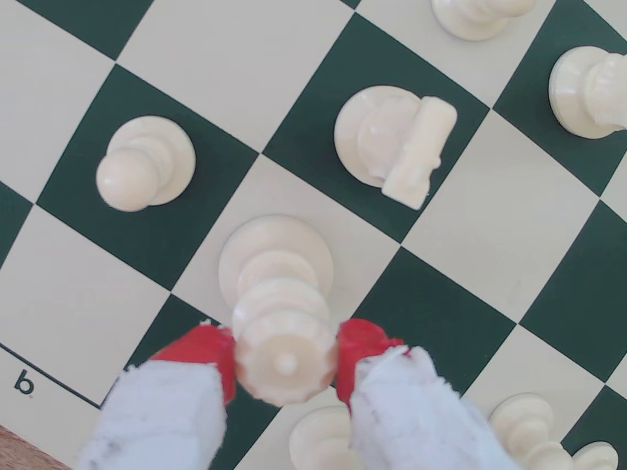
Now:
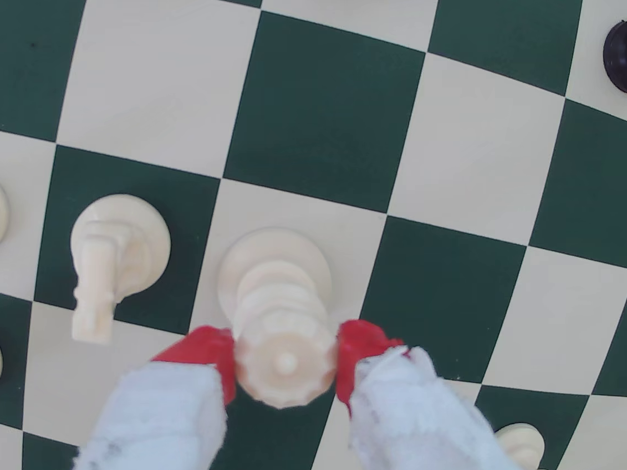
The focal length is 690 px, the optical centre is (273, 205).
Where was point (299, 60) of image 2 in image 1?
out of view
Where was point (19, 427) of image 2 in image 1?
[399, 240]
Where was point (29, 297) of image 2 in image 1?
[489, 104]
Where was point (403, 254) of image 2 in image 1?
out of view
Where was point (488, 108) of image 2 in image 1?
out of view
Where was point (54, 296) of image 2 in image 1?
[513, 113]
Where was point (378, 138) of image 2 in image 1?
out of view
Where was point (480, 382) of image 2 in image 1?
out of view
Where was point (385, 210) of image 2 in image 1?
out of view
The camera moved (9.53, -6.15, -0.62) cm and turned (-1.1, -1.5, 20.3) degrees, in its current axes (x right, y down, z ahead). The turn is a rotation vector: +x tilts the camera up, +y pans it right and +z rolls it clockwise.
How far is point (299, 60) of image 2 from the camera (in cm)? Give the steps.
Match in image 1: out of view, so can't triangulate
Depth ~ 14.2 cm
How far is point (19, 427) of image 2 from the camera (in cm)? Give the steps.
Match in image 1: (399, 240)
Lens distortion: too large to triangulate
Depth ~ 15.3 cm
